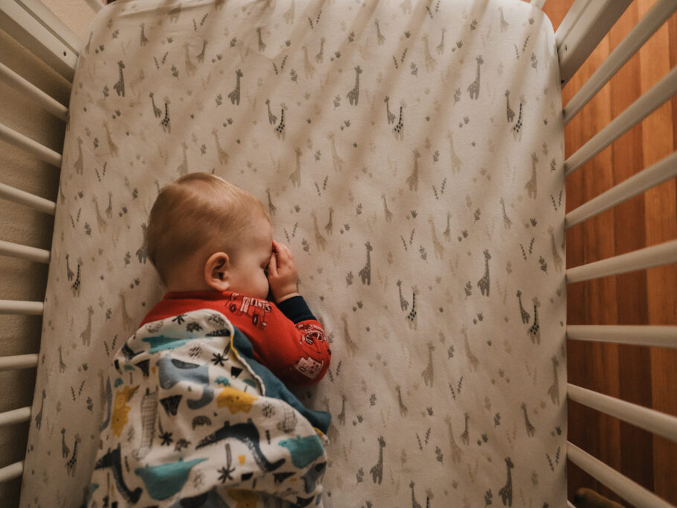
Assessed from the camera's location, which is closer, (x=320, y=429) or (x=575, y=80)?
(x=320, y=429)

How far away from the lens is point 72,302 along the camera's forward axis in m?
0.83

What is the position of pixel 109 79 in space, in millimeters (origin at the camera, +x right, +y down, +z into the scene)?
(-507, -387, 898)

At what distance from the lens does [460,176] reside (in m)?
0.84

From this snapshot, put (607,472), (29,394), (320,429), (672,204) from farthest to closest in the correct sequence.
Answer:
1. (672,204)
2. (29,394)
3. (320,429)
4. (607,472)

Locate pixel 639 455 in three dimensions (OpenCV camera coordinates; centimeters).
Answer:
(74, 49, 105)

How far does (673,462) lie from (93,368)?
1313mm

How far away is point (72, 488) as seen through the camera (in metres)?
0.77

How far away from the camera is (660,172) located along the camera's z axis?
0.53 metres

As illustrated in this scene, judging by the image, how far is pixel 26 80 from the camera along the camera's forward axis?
0.79 m

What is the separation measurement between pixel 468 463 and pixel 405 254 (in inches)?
15.7

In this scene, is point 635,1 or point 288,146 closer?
point 288,146

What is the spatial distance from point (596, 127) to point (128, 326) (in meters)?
1.28

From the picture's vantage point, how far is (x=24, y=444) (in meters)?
0.84

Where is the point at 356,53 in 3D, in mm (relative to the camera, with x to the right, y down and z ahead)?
(36, -426, 883)

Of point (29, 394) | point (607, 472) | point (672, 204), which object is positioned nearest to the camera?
point (607, 472)

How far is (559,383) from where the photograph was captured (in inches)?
30.5

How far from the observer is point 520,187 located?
2.73ft

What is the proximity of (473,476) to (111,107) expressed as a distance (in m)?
1.05

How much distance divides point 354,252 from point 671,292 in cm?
79

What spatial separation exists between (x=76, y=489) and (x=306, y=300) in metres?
0.57

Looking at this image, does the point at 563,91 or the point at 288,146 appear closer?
the point at 288,146

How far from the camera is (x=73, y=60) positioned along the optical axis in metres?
0.90
